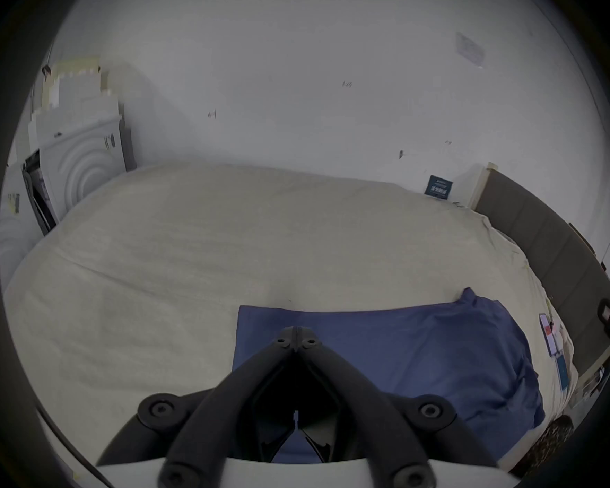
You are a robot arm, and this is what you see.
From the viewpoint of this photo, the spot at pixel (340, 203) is 63.4 centimetres away.
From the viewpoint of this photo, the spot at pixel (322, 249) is 42.6 centimetres away.
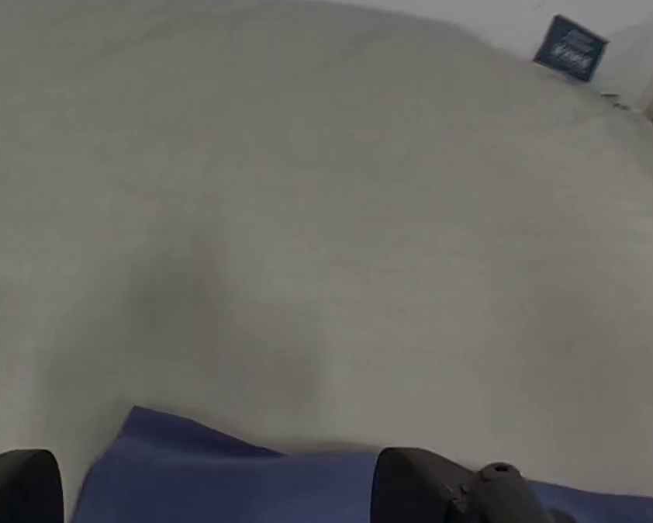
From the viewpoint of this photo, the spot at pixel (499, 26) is 78.1 centimetres away.
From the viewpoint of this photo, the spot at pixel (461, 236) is 34.1 centimetres away.
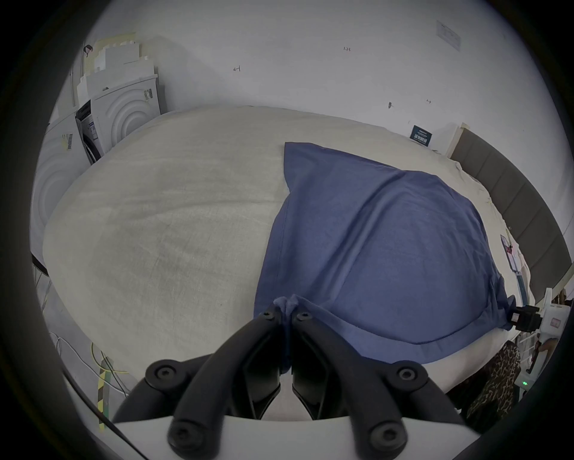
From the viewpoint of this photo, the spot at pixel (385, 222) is 26.1 centimetres away.
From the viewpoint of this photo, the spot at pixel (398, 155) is 50.0 centimetres away.
